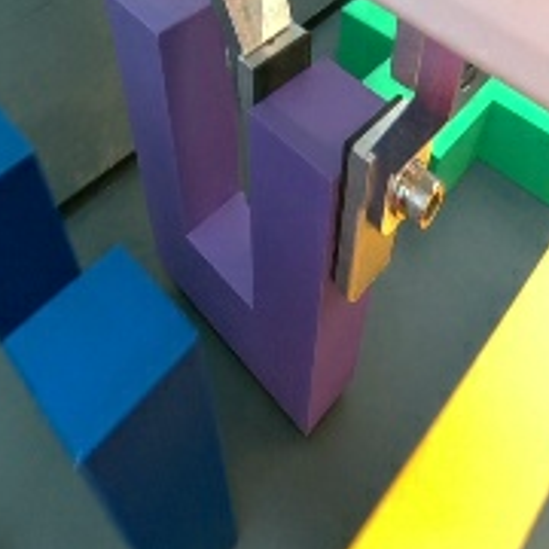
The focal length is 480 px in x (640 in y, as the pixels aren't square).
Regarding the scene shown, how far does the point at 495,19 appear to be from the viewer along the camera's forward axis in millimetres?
67

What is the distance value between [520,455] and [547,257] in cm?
7.5

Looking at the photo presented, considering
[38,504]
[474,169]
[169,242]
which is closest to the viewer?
[38,504]

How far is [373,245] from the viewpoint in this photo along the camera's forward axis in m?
0.131

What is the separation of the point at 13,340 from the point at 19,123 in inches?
7.19

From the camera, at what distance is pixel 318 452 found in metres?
0.194

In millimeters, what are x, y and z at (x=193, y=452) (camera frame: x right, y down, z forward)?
(-21, 34, 121)

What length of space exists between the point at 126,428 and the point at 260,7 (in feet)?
0.291

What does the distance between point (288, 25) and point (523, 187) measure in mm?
196

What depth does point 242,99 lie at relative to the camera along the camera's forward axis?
0.132m

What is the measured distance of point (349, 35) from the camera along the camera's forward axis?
1.060 ft

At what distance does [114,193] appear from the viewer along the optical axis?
277 millimetres

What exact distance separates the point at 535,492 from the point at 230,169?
0.147 m

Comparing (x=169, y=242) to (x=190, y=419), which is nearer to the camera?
(x=190, y=419)

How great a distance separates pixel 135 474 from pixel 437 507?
0.093 m

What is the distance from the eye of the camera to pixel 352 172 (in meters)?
0.115

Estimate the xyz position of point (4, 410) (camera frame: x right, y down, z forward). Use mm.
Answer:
(-118, 44, 206)

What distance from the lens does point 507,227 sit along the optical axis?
25.9 cm

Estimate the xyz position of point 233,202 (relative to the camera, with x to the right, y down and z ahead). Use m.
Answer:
(-0.018, -0.023, 0.211)

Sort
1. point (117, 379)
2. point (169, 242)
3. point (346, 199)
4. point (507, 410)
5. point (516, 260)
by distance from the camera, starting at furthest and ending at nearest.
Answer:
point (516, 260)
point (169, 242)
point (507, 410)
point (346, 199)
point (117, 379)

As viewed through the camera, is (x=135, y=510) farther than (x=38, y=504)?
No

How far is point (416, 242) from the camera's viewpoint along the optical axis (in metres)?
0.254
